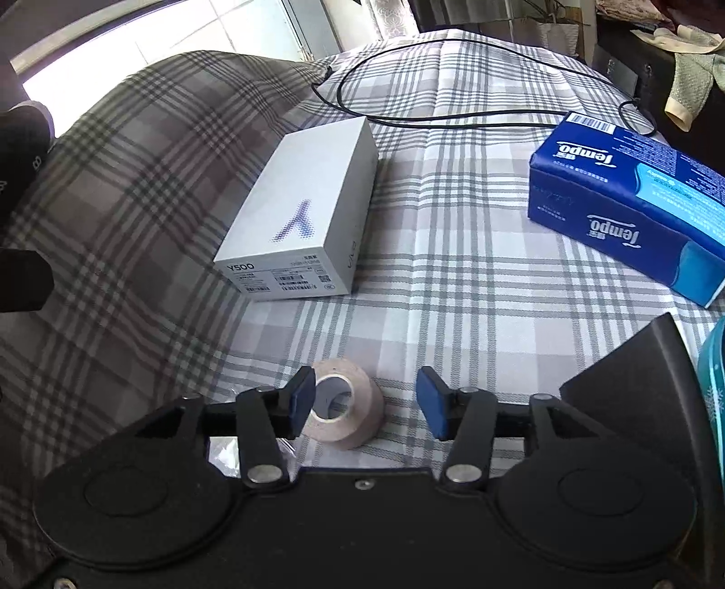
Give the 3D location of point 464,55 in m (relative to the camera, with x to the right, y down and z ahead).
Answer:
(0.149, -0.358, 0.395)

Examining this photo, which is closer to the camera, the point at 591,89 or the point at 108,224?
the point at 108,224

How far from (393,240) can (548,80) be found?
368mm

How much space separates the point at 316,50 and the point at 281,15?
0.21m

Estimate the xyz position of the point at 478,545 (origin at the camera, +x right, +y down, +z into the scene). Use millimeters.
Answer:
(17, 38, 39)

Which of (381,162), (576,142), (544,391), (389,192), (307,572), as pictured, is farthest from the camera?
(381,162)

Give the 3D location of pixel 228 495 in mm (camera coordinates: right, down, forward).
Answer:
(-23, 34, 48)

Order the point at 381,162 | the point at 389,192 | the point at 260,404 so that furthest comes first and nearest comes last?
the point at 381,162 → the point at 389,192 → the point at 260,404

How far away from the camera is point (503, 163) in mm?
273

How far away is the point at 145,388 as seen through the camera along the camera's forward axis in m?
0.20

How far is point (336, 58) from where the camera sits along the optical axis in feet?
1.74

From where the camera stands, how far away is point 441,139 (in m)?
0.32

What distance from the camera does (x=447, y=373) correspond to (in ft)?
0.61

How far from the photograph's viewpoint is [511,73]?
377 mm

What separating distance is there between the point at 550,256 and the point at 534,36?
95.9 centimetres

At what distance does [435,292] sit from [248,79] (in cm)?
34.9

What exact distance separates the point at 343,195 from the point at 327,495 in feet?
0.69

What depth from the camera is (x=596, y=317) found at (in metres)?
0.17

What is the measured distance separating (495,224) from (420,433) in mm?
158

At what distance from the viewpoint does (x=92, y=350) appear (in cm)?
17.0

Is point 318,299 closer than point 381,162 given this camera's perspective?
Yes

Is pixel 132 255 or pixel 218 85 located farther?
pixel 218 85

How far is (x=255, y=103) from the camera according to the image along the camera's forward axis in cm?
33.2
